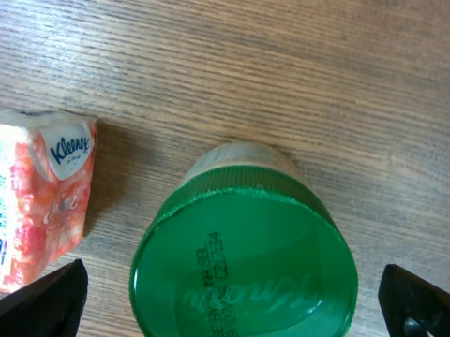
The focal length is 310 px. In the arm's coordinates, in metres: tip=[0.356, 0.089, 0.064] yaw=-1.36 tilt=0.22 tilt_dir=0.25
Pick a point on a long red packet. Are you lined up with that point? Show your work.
Long red packet: pixel (31, 148)
Going straight down, the gripper lands at: (232, 279)
Gap right in the picture ≈ -0.075 m
Gap up in the picture ≈ 0.037 m
Picture right, in the arm's axes = (cos(yaw), sin(yaw)) = (cos(-1.36), sin(-1.36)) = (0.209, -0.978)
Picture up, in the arm's axes = (-sin(yaw), cos(yaw)) = (0.978, 0.209)
Move = gap right · picture right + gap up · picture up = -0.075 · (0.209, -0.978) + 0.037 · (0.978, 0.209) = (0.021, 0.081) m
Goal = tip + move = (0.356, 0.089) + (0.021, 0.081) = (0.377, 0.170) m
Length of the move = √(0.021² + 0.081²) = 0.084 m
Lined up (within 0.02 m)? 0.084 ≥ 0.02, so no
